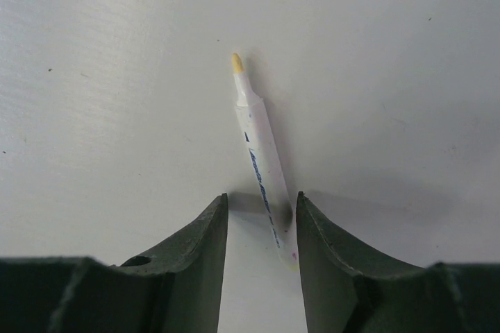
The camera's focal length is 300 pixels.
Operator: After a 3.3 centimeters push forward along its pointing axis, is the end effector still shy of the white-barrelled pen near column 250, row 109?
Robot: no
